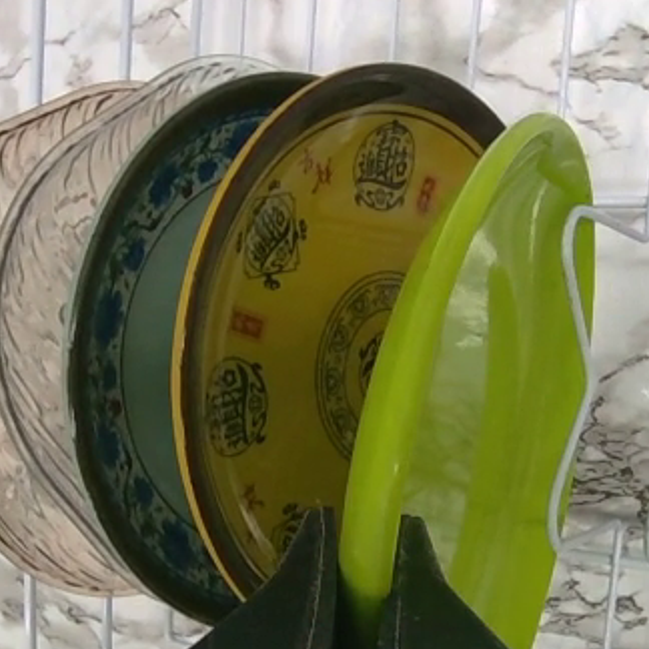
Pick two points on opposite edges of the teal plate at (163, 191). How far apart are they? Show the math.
Actual span ≈ 11.3 cm
Edge pixels: (138, 578), (205, 92)
Span in the image = √((205 - 138)² + (578 - 92)²) = 491 px
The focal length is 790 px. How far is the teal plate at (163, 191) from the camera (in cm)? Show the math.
Distance from the camera = focal length · actual span / span in the image = 790 · 11.3 / 491 = 18.2 cm
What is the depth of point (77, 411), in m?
0.163
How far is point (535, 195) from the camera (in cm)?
17.3
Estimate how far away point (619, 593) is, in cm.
26.8
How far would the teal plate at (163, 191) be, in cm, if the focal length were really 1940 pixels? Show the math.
Distance from the camera = focal length · actual span / span in the image = 1940 · 11.3 / 491 = 44.6 cm
